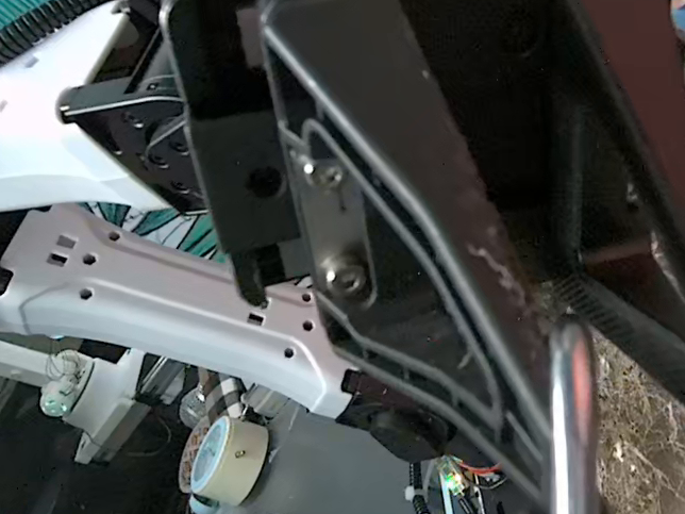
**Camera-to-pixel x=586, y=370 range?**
77 mm or so.

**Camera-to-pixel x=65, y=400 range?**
1376 mm or so.

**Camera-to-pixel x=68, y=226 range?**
451 mm or so.

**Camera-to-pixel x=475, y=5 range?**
124 mm or so.

